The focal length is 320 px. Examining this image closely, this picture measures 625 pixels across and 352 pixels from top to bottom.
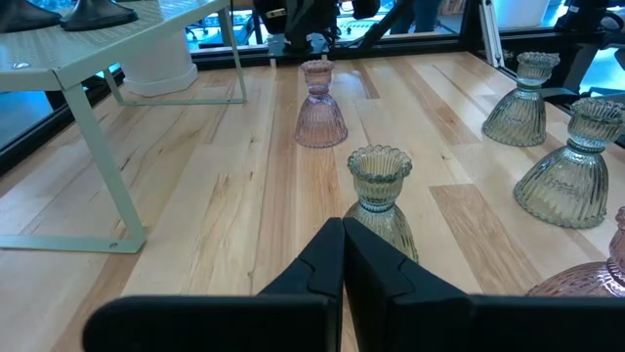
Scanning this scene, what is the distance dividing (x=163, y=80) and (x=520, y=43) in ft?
2.39

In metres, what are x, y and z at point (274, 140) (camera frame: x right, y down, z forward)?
(-0.053, -0.052, 0.417)

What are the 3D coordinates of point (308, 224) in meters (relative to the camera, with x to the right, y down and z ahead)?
(-0.006, 0.040, 0.288)

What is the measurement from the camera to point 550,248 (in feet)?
0.82

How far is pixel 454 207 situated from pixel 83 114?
304mm

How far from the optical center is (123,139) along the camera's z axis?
44.3 cm

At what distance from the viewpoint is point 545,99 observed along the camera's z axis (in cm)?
46.3

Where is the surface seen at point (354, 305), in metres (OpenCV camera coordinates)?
(0.011, 0.035, 0.087)

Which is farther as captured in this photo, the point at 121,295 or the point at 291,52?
the point at 291,52

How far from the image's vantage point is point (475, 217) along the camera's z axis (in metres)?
0.28

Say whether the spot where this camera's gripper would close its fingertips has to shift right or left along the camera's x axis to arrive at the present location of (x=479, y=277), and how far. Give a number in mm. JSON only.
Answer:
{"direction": "right", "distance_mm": 112}

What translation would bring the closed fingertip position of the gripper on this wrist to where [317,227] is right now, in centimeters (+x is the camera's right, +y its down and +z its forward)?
(-0.7, 2.3, 17.5)

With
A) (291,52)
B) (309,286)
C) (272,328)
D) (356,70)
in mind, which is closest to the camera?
(272,328)

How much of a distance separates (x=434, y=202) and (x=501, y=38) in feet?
1.84

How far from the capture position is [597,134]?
0.24 meters

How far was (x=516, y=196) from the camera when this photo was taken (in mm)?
297

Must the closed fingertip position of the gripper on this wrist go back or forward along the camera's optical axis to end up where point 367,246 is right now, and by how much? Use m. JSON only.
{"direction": "back", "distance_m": 0.028}

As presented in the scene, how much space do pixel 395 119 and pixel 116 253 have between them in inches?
14.33

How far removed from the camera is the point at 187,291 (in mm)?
237

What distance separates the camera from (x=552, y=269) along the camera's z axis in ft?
0.77

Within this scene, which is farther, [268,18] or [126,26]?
[268,18]

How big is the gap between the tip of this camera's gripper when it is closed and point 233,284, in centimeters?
16.2

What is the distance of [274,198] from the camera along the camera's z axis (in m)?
0.32

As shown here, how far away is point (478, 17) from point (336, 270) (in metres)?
0.74

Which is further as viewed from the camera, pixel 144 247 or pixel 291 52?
pixel 291 52

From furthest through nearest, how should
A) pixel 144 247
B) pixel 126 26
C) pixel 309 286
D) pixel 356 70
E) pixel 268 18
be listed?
pixel 356 70
pixel 268 18
pixel 126 26
pixel 144 247
pixel 309 286

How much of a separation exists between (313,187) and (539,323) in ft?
0.98
